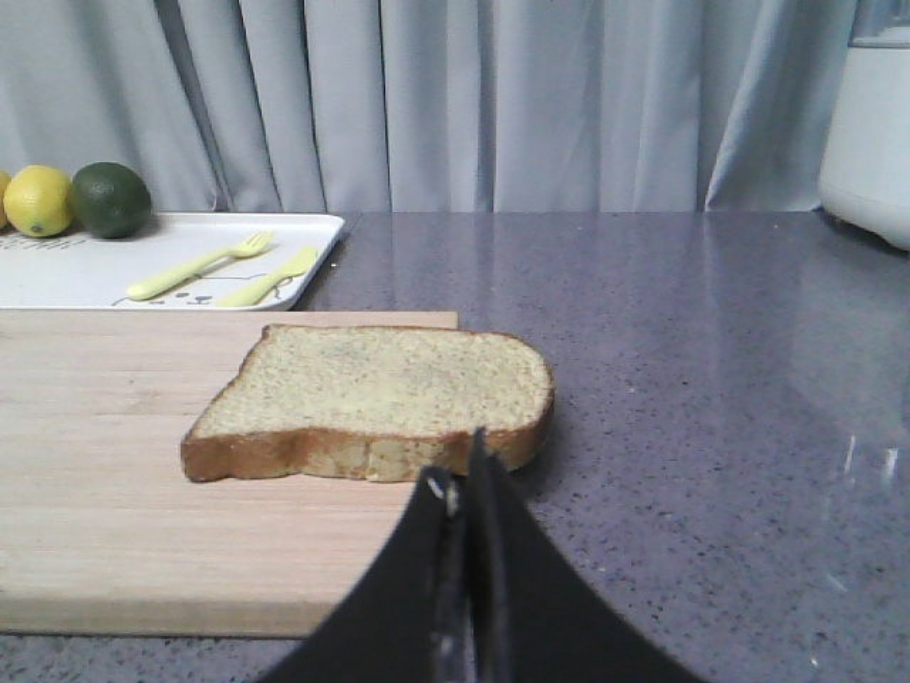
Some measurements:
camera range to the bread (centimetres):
28.6
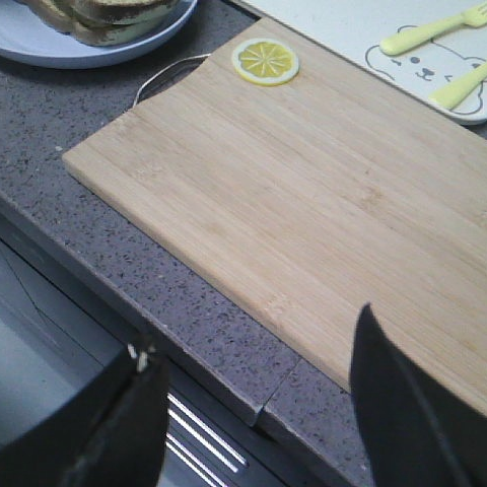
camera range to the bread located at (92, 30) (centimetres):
42.5
